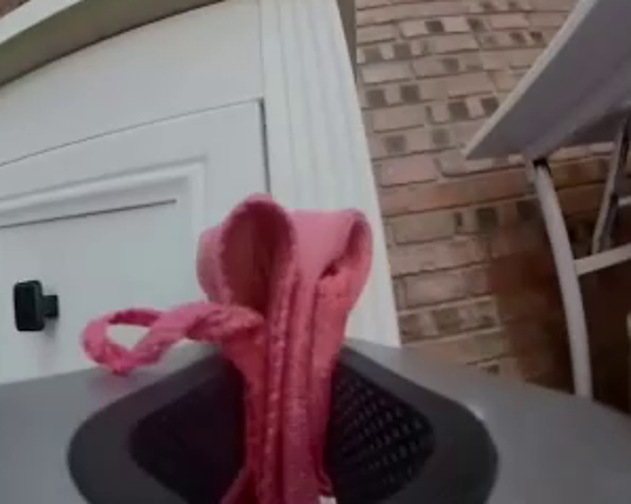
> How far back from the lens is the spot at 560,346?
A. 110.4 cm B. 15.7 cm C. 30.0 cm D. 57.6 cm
D
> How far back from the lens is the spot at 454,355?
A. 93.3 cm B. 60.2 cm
B
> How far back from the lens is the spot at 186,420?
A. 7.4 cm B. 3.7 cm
A
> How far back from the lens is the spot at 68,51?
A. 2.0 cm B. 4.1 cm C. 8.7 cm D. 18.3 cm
D
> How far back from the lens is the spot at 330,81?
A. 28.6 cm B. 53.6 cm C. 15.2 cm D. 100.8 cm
C
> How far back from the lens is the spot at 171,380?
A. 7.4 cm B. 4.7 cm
A
